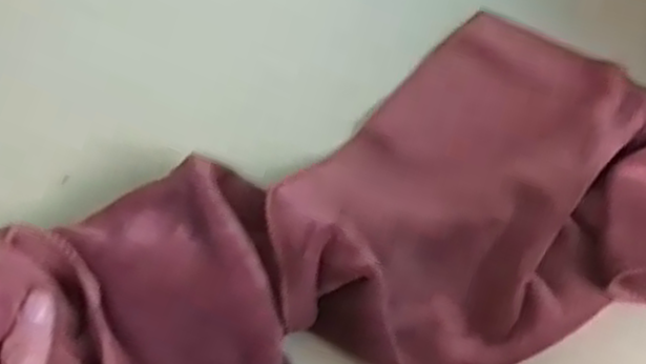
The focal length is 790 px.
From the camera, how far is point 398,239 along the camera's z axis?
1.471 ft

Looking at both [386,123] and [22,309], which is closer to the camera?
[22,309]

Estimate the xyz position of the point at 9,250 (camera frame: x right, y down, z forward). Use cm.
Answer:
(-15.5, 3.4, 40.8)

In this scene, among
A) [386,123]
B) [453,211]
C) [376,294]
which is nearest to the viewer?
[376,294]

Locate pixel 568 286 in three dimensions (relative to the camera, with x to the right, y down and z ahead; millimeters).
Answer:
(141, 60, 446)

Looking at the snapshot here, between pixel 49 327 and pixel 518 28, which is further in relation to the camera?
pixel 518 28

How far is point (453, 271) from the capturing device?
450 millimetres

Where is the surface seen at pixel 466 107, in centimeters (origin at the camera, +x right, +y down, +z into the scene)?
(9.6, -5.0, 52.5)

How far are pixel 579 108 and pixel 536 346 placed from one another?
0.169 m

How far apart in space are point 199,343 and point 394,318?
106 millimetres

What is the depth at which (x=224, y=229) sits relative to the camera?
1.472 feet

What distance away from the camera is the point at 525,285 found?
0.446 m

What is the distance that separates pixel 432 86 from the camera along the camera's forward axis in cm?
54.0

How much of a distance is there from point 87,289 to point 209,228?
71 millimetres

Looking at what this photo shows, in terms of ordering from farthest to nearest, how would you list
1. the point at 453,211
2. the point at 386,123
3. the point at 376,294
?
the point at 386,123, the point at 453,211, the point at 376,294

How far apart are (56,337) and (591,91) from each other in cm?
36.6

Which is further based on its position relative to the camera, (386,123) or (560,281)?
(386,123)

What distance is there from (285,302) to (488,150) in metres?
0.166

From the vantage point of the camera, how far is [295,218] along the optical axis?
43.4 centimetres

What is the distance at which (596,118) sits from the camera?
19.99 inches

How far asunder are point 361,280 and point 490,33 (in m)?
0.242

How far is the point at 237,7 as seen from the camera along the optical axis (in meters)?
0.684

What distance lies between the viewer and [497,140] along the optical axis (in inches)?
19.91
